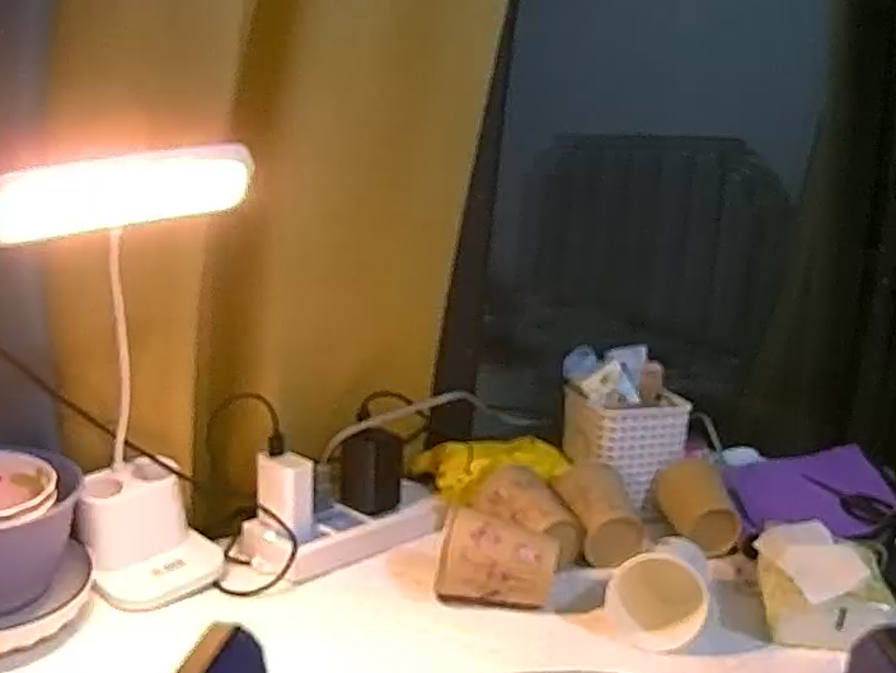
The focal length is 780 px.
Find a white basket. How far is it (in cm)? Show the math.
Location: (636, 438)
Opposite edges: (564, 448), (683, 453)
Size in the image = sqrt((683 - 564)^2 + (453 - 448)^2) = 119 px
Physical size ≈ 11.6 cm
Depth = focal length * physical size / size in the image = 780 * 11.6 / 119 = 76.0 cm
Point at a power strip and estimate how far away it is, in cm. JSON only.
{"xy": [347, 536], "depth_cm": 60.0}
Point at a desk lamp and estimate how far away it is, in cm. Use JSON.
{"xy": [135, 529], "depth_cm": 51.2}
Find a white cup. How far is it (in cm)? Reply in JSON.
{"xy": [657, 599], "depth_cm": 53.1}
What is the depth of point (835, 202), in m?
1.245
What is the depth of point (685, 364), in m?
1.089
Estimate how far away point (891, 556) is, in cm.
65.0
